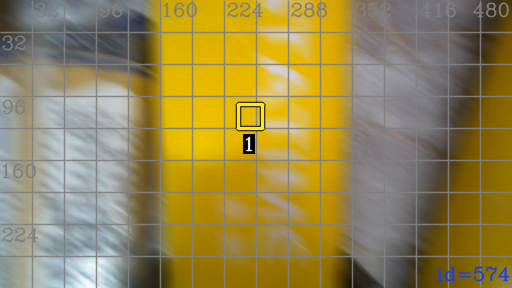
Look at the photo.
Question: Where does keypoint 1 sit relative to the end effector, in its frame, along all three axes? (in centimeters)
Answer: right 0 / up 7 / forward 1

